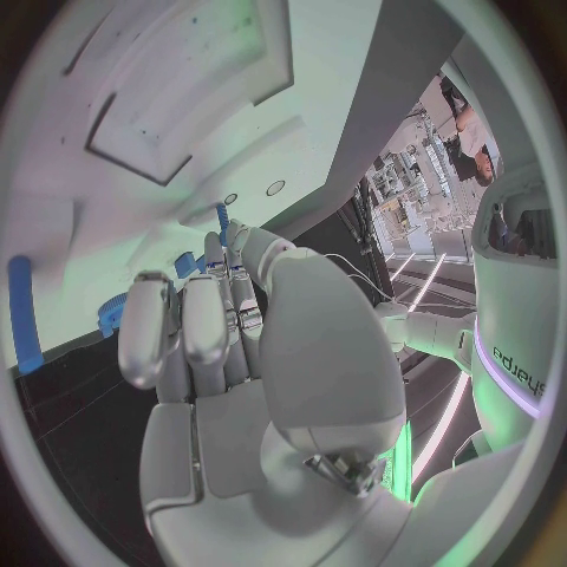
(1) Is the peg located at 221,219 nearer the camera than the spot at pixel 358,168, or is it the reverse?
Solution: The peg located at 221,219
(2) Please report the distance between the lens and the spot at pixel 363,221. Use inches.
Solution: About 25.3 inches
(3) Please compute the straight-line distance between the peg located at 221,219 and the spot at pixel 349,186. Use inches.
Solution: About 13.8 inches
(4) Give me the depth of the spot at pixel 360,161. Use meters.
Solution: About 0.228 meters
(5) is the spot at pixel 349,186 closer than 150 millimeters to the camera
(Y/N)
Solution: N
